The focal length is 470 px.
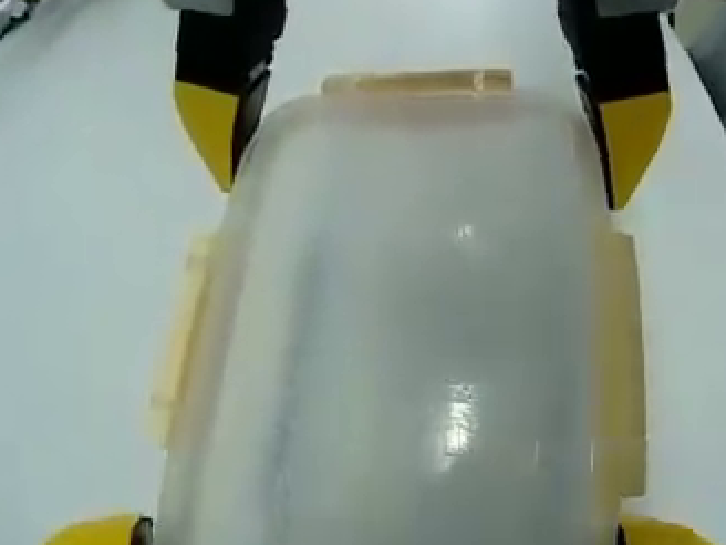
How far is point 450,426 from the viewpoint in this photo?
124mm

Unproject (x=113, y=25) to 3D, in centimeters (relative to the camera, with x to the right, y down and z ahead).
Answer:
(-27.7, -27.2, 41.1)

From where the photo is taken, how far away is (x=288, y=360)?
145 mm

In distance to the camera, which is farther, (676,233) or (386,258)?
(676,233)

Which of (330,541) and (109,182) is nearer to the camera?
(330,541)

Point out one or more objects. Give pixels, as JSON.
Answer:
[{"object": "clear plastic food container", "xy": [410, 410]}]

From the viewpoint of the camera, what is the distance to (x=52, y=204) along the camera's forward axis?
11.27 inches

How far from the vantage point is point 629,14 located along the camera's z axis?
0.09 metres

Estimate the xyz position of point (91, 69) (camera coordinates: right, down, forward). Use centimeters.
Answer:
(-26.5, -19.9, 37.0)

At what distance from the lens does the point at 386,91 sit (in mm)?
171

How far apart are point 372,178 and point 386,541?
4.64 inches

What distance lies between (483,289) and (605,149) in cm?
5.6

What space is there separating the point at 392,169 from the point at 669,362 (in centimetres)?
12.9

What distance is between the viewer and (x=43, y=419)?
8.17 inches

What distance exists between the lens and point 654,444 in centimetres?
14.0

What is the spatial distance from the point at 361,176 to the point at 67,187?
0.817 ft

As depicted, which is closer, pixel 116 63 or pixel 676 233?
pixel 676 233

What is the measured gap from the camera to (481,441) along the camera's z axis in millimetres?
119
